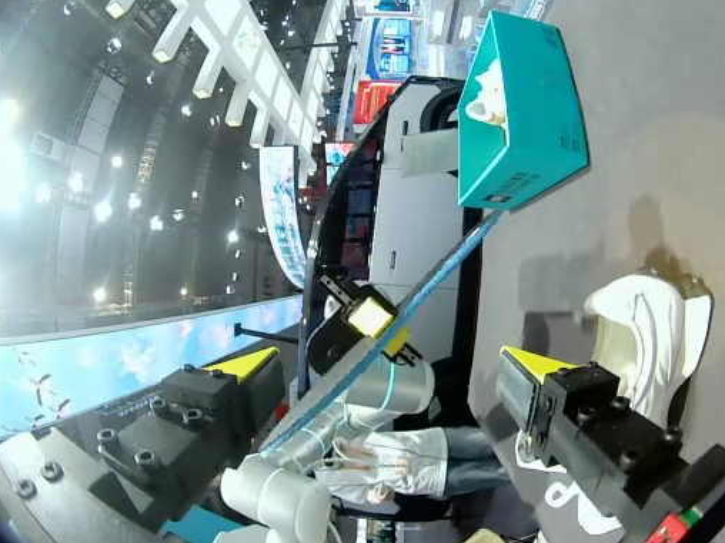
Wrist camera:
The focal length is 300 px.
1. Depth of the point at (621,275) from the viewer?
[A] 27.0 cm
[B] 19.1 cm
A
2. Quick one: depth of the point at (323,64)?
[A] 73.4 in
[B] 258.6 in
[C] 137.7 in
B
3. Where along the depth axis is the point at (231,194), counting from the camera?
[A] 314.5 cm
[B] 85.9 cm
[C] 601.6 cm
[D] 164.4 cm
C
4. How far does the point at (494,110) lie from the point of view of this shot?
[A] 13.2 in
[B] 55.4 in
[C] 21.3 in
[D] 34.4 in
C
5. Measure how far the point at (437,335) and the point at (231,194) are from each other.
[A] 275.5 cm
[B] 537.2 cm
B
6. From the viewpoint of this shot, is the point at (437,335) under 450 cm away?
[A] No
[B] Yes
B
